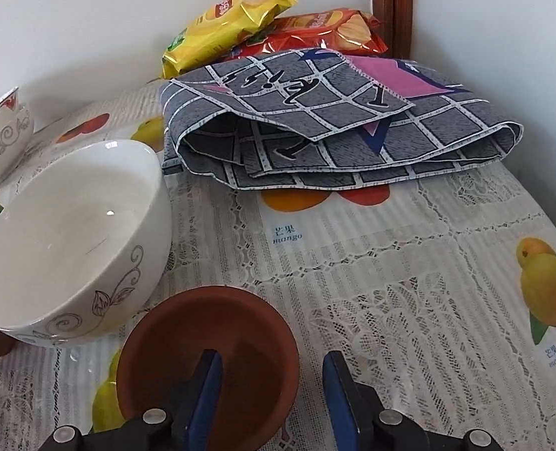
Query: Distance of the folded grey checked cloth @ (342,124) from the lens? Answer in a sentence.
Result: It's roughly 201 mm from the lens.
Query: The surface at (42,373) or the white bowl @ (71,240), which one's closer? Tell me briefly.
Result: Going with the surface at (42,373).
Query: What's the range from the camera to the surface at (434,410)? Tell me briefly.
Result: Close to 102 mm.
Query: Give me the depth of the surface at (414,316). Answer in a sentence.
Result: The surface at (414,316) sits about 134 mm away.
